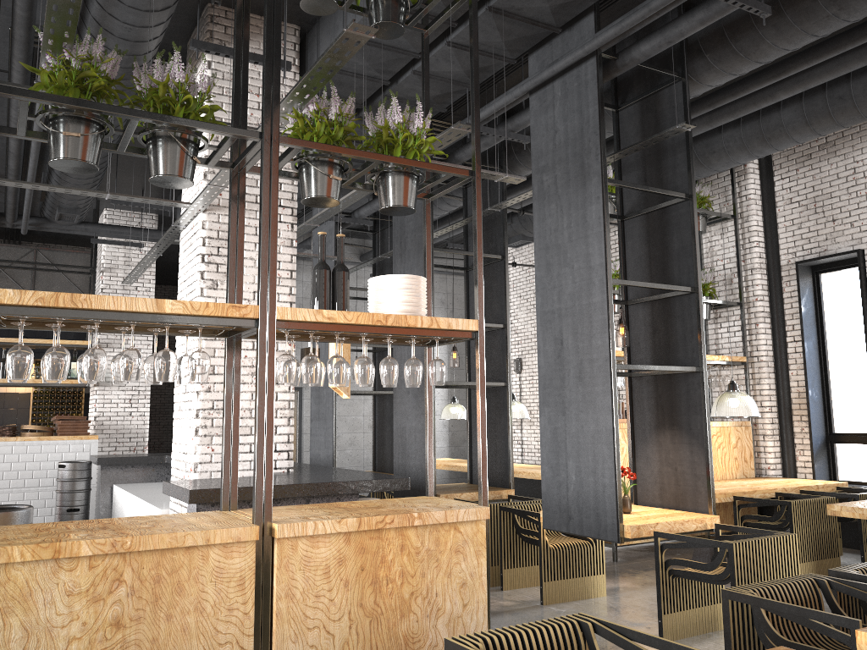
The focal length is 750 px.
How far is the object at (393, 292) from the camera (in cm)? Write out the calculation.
Endpoints: (368, 295), (426, 289)
True size ≈ 33.0 cm
Size in the image = √((426 − 368)² + (295 − 289)²) = 58 px
Depth = focal length × true size / size in the image = 750 × 33.0 / 58 = 426.7 cm
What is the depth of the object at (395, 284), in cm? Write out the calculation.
Endpoints: (367, 283), (426, 283)
True size ≈ 33.4 cm
Size in the image = 426 − 367 = 59 px
Depth = focal length × true size / size in the image = 750 × 33.4 / 59 = 424.6 cm
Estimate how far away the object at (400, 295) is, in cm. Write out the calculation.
Endpoints: (367, 295), (426, 295)
True size ≈ 33.3 cm
Size in the image = 426 − 367 = 59 px
Depth = focal length × true size / size in the image = 750 × 33.3 / 59 = 423.3 cm
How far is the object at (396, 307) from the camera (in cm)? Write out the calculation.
Endpoints: (367, 307), (426, 309)
True size ≈ 33.4 cm
Size in the image = √((426 − 367)² + (309 − 307)²) = 59 px
Depth = focal length × true size / size in the image = 750 × 33.4 / 59 = 424.6 cm
